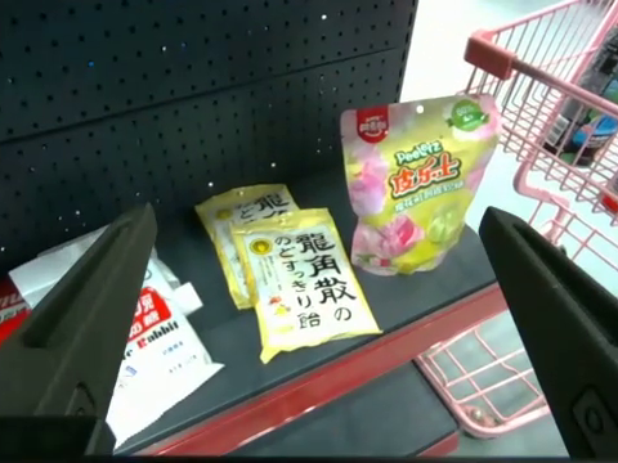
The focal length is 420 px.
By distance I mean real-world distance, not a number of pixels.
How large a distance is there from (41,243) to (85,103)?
0.638ft

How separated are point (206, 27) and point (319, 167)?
10.48 inches

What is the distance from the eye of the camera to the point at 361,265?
0.53 meters

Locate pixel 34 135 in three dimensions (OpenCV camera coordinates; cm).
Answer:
(-29.6, -10.3, 44.0)

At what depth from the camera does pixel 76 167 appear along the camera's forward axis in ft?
1.58

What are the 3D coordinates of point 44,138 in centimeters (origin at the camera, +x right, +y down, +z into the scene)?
(-28.8, -10.1, 44.6)

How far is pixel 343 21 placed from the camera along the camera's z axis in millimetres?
531

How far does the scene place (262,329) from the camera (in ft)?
1.47

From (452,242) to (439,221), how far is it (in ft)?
0.15

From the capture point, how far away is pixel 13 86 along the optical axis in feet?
1.33

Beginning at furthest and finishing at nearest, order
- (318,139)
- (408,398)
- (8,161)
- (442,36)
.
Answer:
(442,36) > (408,398) > (318,139) > (8,161)

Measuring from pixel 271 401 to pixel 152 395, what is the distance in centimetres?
11.6

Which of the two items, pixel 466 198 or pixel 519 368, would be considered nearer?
pixel 466 198

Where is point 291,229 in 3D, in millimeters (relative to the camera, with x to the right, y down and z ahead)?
(-23, -2, 540)

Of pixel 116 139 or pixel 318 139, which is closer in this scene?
pixel 116 139

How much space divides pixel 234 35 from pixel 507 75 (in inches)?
12.13

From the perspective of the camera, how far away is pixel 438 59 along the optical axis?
7.706 ft

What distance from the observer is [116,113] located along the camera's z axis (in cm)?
47.0

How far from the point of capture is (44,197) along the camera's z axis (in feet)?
1.58

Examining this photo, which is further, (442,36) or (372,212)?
(442,36)

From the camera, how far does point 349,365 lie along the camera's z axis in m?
0.46

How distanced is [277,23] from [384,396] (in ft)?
2.23

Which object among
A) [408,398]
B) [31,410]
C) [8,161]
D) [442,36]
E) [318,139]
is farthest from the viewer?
[442,36]
